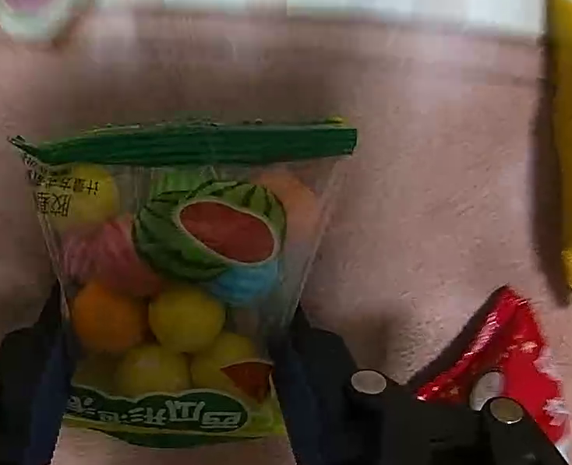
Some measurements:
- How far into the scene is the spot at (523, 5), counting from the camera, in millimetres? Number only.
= 111
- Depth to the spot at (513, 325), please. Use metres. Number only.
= 0.133
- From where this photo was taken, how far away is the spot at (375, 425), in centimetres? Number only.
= 7.7
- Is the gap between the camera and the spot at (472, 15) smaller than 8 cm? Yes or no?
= no
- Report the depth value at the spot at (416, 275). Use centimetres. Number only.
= 13.1
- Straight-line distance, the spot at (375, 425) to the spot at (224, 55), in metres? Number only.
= 0.095
